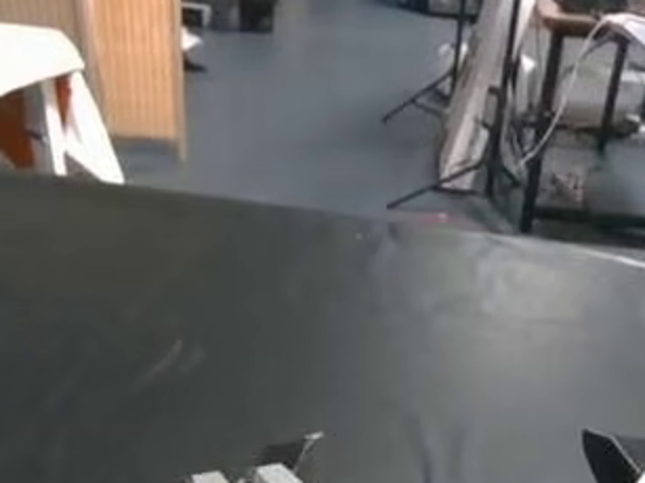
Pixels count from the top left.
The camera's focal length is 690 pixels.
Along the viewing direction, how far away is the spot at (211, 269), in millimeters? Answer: 594
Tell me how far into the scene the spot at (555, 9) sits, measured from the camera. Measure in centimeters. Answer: 215.4
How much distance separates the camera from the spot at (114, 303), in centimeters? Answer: 54.9
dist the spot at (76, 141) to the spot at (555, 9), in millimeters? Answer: 1524
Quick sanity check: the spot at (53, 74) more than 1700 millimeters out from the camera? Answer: no
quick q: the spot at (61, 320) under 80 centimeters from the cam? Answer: yes
